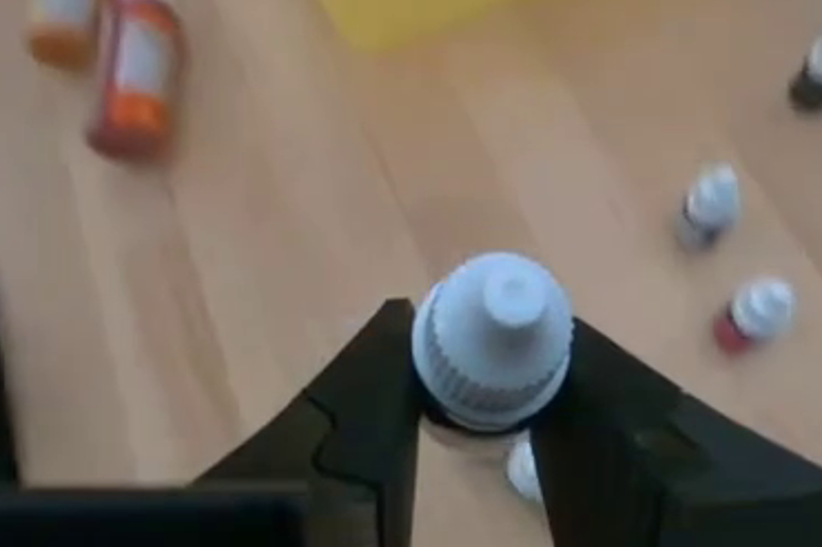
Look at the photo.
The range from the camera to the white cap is 0.078 m.
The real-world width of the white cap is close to 0.020 m.
